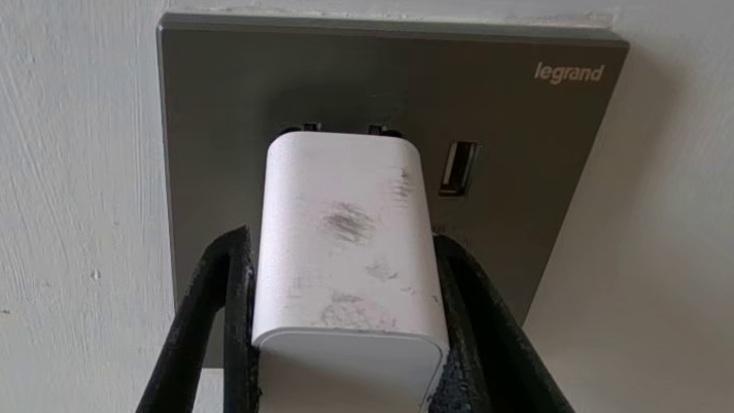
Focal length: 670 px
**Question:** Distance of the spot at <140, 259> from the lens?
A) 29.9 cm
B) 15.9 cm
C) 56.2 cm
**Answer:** B) 15.9 cm

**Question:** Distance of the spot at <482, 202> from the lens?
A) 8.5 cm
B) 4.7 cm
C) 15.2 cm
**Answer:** C) 15.2 cm

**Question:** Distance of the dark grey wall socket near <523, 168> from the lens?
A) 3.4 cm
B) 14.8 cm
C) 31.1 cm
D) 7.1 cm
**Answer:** B) 14.8 cm

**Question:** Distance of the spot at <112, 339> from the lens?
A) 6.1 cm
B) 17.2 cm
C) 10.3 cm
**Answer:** B) 17.2 cm

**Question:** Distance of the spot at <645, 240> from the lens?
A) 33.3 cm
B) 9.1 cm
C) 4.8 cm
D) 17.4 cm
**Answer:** D) 17.4 cm

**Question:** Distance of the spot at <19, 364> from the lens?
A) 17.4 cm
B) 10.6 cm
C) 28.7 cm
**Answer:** A) 17.4 cm

